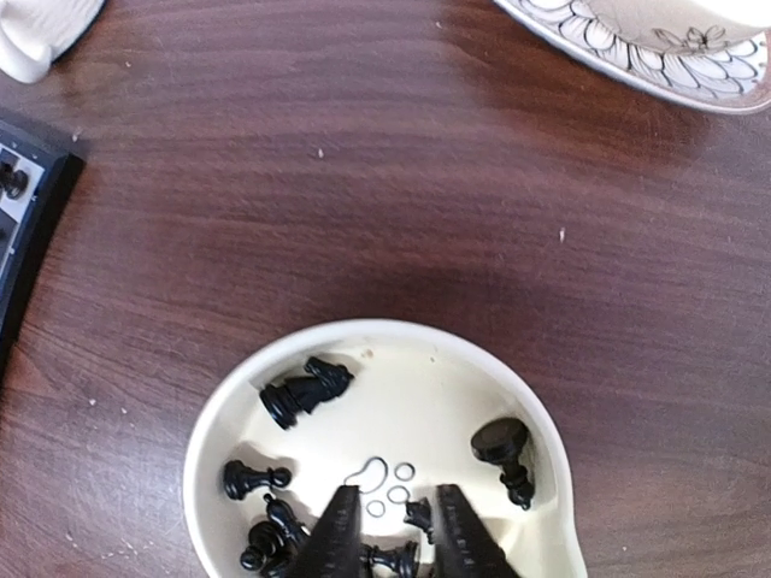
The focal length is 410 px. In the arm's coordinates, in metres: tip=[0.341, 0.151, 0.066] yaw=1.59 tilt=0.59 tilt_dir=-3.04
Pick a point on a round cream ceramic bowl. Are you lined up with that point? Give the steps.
Round cream ceramic bowl: at (427, 388)
Going straight down, the gripper lands at: (405, 460)
Error right in the picture ≈ 0.007 m
Error up in the picture ≈ 0.026 m
Picture right, in the arm's axes = (cos(yaw), sin(yaw)) = (cos(1.59), sin(1.59)) = (-0.019, 1.000)
Picture up, in the arm's axes = (-sin(yaw), cos(yaw)) = (-1.000, -0.019)
Move = error right × picture right + error up × picture up = 0.007 × (-0.019, 1.000) + 0.026 × (-1.000, -0.019) = (-0.026, 0.007) m
Target = tip + move = (0.341, 0.151) + (-0.026, 0.007) = (0.315, 0.158) m
Distance to move = √((-0.026)² + 0.007²) = 0.027 m
Lined up (within 0.02 m)? 0.027 ≥ 0.02, so no
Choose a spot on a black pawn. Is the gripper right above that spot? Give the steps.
Black pawn: at (239, 478)
Going straight down, the gripper lands at: (405, 460)
Error right in the picture ≈ -0.060 m
Error up in the picture ≈ -0.008 m
Picture right, in the arm's axes = (cos(yaw), sin(yaw)) = (cos(1.59), sin(1.59)) = (-0.019, 1.000)
Picture up, in the arm's axes = (-sin(yaw), cos(yaw)) = (-1.000, -0.019)
Move = error right × picture right + error up × picture up = -0.060 × (-0.019, 1.000) + (-0.008) × (-1.000, -0.019) = (0.009, -0.060) m
Target = tip + move = (0.341, 0.151) + (0.009, -0.060) = (0.350, 0.091) m
Distance to move = √(0.009² + (-0.060)²) = 0.061 m
Lined up (within 0.02 m)? 0.061 ≥ 0.02, so no
